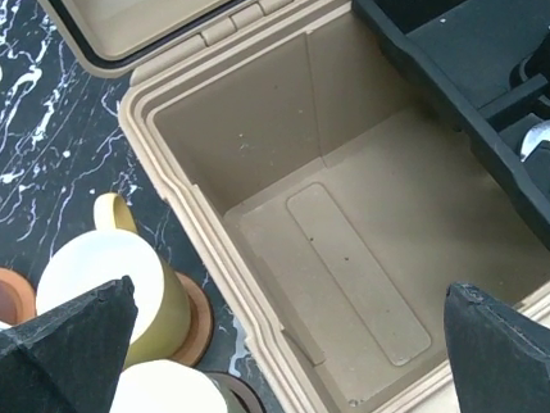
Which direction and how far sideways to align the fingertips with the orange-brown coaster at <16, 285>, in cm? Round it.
Left: 23 cm
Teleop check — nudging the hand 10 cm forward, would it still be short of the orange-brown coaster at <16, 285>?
Yes
